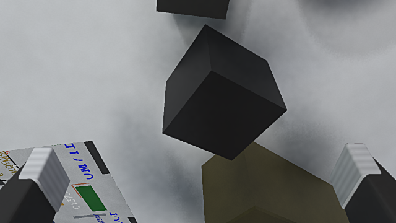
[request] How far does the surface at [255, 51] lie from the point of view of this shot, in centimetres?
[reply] 18 centimetres.
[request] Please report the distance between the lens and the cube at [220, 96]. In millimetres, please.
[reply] 144 millimetres.
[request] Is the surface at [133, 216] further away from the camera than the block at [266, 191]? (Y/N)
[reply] Y.
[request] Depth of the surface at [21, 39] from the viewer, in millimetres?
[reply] 172 millimetres.
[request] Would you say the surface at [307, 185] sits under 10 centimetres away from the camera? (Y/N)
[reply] N.
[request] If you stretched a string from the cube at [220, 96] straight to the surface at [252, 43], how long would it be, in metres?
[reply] 0.05 metres.
